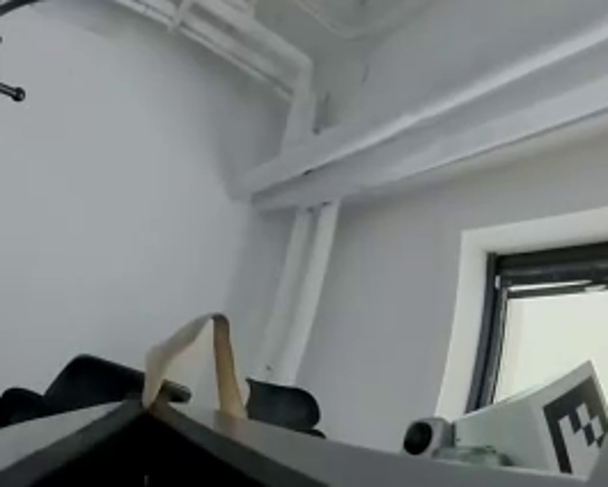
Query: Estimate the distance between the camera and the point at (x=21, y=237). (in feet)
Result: 4.1 ft
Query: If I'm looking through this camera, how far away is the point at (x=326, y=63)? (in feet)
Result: 7.5 ft
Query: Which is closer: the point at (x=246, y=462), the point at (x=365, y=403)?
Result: the point at (x=246, y=462)
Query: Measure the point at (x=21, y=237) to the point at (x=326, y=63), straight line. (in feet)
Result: 7.1 ft
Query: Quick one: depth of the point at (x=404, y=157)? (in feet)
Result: 4.7 ft
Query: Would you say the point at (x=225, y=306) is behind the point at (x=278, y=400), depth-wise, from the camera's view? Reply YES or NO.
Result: YES
